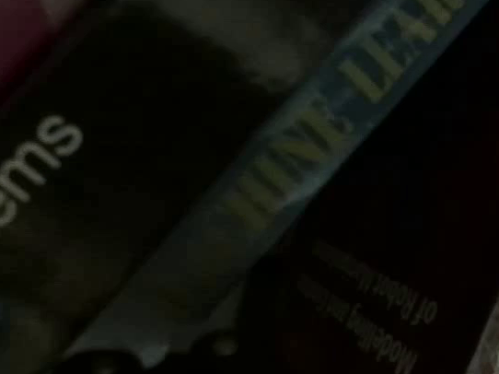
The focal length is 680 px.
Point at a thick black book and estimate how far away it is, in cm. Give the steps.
Location: (229, 76)
Edge pixels: (35, 75), (233, 267)
Span in pixels = √((233 − 35)² + (267 − 75)²) = 276 px
Real span ≈ 5.4 cm
Depth = focal length × real span / span in pixels = 680 × 5.4 / 276 = 13.3 cm
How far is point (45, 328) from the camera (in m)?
0.119
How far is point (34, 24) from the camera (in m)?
0.120
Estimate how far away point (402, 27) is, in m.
0.146
